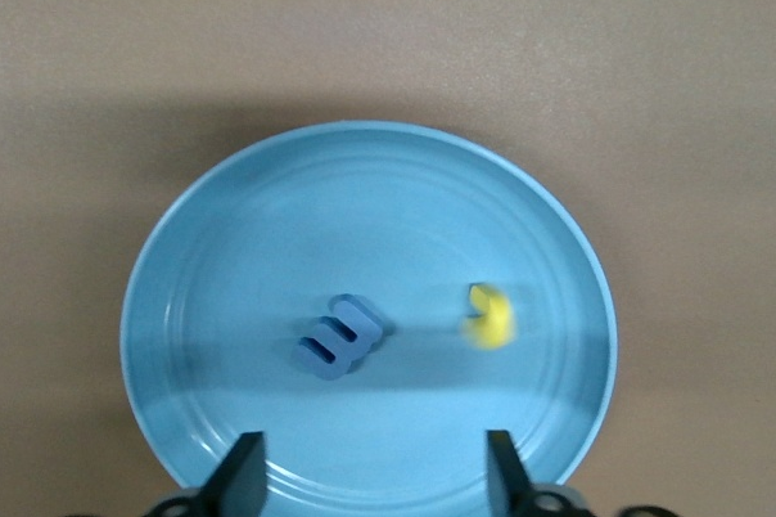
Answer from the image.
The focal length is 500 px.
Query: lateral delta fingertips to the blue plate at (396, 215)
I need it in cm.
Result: right: 0.6
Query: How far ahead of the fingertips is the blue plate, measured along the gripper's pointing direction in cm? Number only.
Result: 4.5
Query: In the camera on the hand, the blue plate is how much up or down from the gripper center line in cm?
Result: up: 7.5
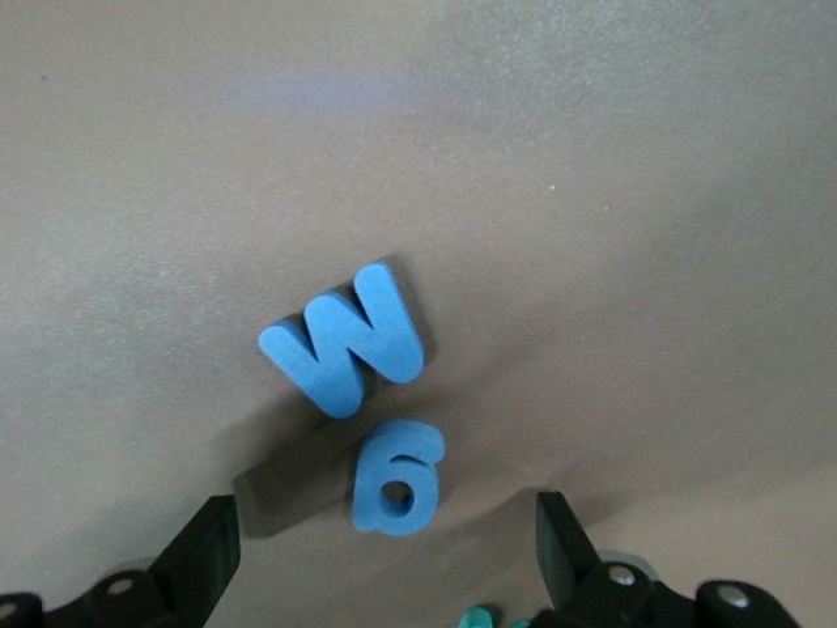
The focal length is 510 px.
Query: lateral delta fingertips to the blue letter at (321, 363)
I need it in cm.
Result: left: 1.6
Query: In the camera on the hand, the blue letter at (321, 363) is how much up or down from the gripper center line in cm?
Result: up: 5.1
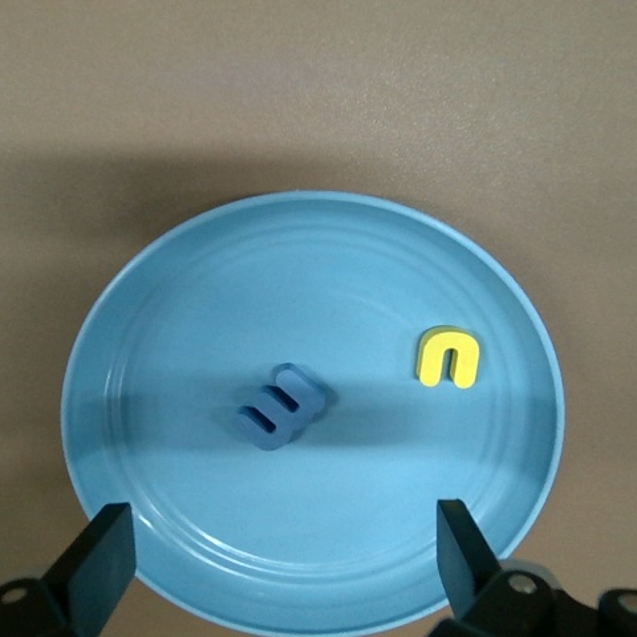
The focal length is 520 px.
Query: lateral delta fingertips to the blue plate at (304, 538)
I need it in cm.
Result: right: 0.4
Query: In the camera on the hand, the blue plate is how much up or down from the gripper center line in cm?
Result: down: 4.9
